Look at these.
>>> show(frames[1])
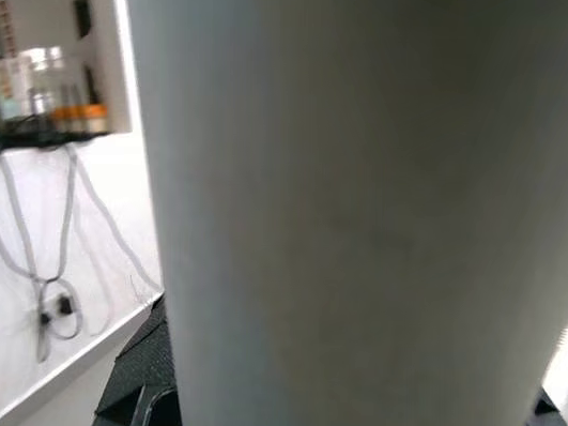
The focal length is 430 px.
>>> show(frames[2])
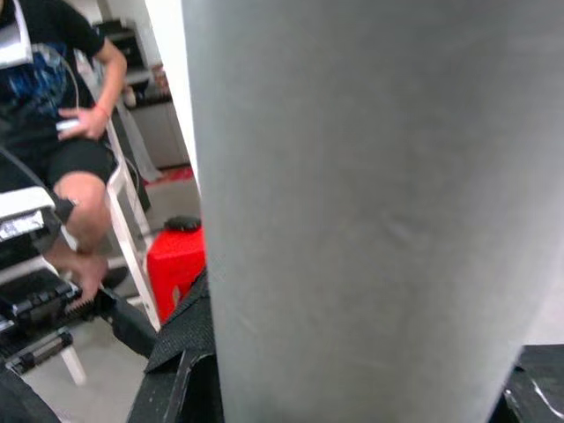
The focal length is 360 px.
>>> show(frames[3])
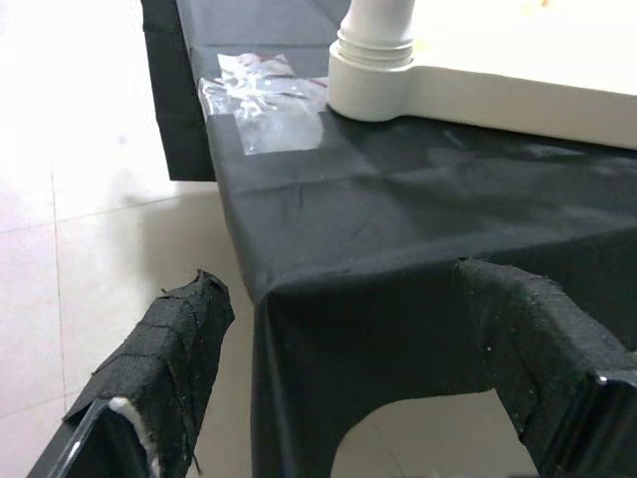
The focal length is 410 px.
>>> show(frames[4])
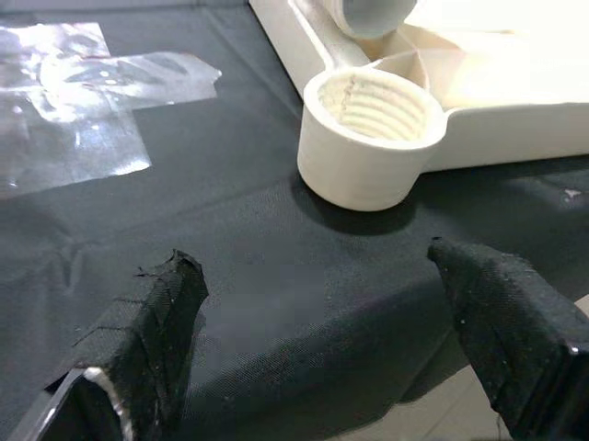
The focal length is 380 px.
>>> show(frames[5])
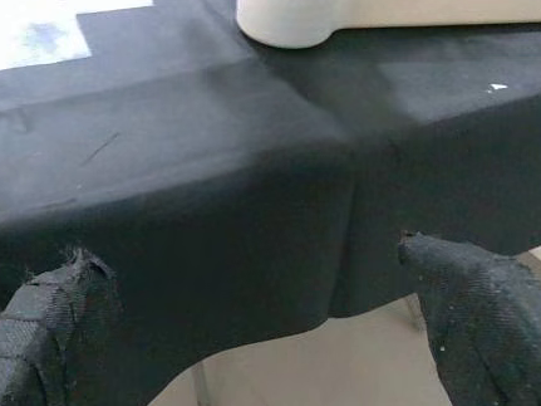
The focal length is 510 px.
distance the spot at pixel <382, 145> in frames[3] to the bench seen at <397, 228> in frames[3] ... 0.072 meters
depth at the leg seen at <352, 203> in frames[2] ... 0.044 meters
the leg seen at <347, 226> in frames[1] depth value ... 0.045 meters
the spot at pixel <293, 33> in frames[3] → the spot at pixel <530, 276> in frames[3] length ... 0.366 meters
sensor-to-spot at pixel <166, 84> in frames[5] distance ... 0.253 meters
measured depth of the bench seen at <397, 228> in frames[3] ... 0.199 meters
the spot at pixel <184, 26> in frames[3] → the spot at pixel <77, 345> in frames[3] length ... 0.684 meters
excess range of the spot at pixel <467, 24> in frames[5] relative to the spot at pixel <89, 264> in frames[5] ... 0.242 meters
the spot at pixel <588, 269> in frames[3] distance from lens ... 0.211 meters
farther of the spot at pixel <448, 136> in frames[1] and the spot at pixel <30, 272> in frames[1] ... the spot at pixel <30, 272> in frames[1]
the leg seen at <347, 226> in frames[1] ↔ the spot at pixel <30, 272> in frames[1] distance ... 1.338 meters
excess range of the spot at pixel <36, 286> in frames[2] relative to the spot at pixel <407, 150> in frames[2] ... 0.162 meters
